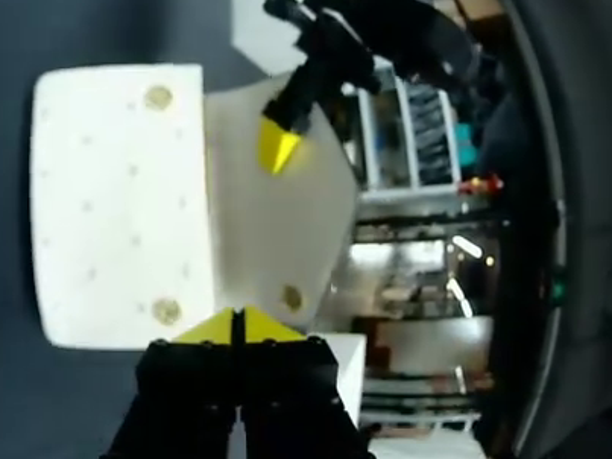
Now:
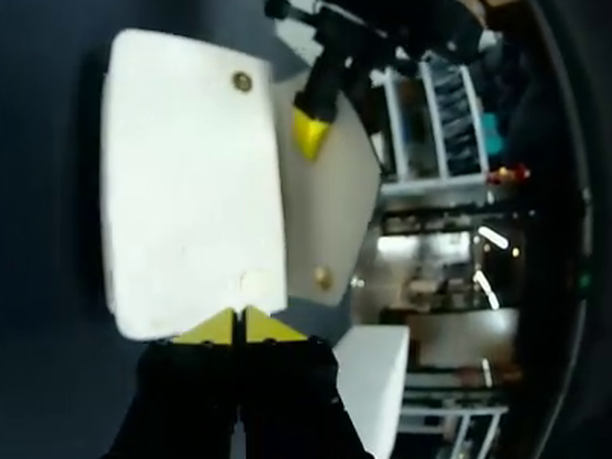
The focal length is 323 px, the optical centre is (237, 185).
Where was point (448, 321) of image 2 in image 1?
[420, 328]
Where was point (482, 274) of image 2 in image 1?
[455, 282]
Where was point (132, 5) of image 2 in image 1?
[87, 18]
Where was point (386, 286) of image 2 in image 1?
[357, 293]
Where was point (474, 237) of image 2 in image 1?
[448, 246]
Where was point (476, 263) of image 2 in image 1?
[449, 271]
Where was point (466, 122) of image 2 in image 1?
[440, 132]
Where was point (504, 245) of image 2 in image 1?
[478, 254]
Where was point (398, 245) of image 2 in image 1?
[371, 253]
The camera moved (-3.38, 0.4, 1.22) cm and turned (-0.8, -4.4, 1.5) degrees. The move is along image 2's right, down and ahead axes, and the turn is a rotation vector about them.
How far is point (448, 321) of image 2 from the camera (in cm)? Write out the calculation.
Match in image 1: (420, 328)
Lens distortion: too large to triangulate
Depth ≈ 318.2 cm
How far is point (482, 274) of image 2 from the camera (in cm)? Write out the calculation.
Match in image 1: (455, 282)
Lens distortion: too large to triangulate
Depth ≈ 303.5 cm
